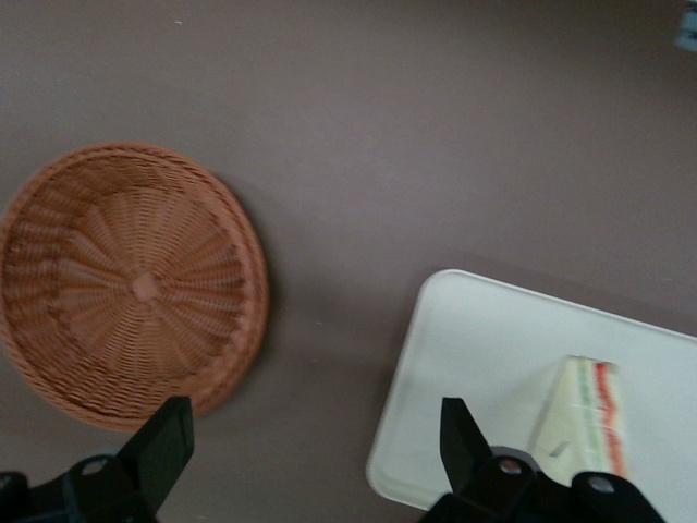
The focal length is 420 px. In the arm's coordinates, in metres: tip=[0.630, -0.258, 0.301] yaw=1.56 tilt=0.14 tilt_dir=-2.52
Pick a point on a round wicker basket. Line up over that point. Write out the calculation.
Round wicker basket: pixel (134, 286)
Where the gripper would land: (361, 300)
Gap right in the image ≈ -0.248 m
Gap up in the image ≈ 0.018 m
Image right, in the arm's axes = (cos(yaw), sin(yaw)) = (cos(1.56), sin(1.56)) = (0.011, 1.000)
Image up, in the arm's axes = (-sin(yaw), cos(yaw)) = (-1.000, 0.011)
Move = gap right × image right + gap up × image up = -0.248 × (0.011, 1.000) + 0.018 × (-1.000, 0.011) = (-0.021, -0.248) m
Goal = tip + move = (0.630, -0.258) + (-0.021, -0.248) = (0.609, -0.506) m
Length of the move = √((-0.021)² + (-0.248)²) = 0.249 m
Already lined up (within 0.02 m)? 0.249 ≥ 0.02, so no
